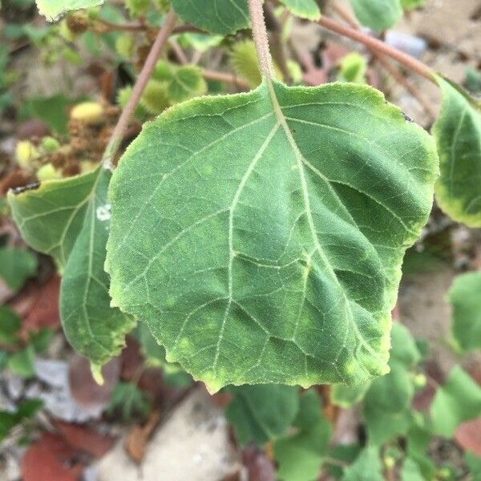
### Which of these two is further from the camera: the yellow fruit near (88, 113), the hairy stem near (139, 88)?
the yellow fruit

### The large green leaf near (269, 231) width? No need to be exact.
94 mm

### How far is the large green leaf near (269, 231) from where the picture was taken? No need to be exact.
242 mm

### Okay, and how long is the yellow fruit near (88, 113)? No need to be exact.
14 mm

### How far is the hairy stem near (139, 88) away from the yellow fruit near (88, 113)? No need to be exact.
99 mm

